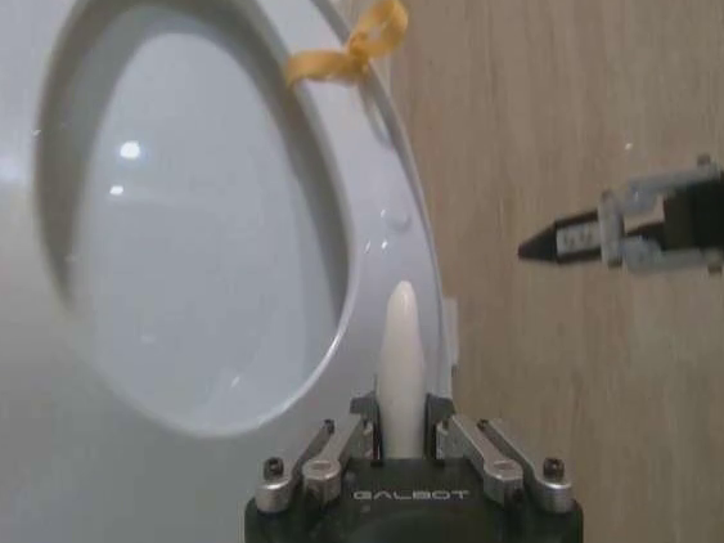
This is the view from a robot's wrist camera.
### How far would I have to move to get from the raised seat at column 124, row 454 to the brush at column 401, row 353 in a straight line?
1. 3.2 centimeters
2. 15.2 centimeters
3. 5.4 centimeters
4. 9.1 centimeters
2

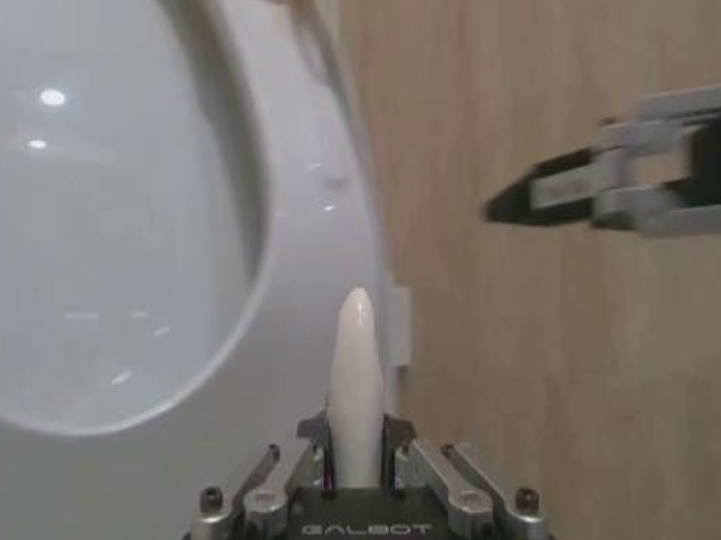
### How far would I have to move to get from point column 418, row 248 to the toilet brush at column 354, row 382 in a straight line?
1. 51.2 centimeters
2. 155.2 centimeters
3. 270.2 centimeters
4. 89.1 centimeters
1

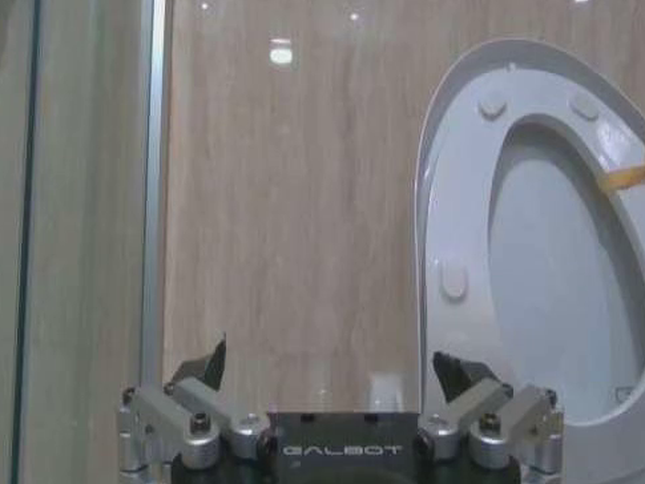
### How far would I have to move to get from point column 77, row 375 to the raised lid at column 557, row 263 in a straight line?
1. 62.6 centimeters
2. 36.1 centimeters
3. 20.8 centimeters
1

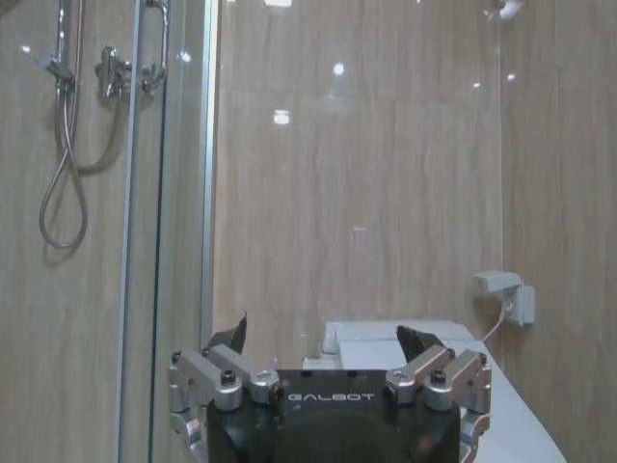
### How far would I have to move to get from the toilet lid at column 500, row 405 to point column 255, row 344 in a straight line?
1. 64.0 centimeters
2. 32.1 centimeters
1

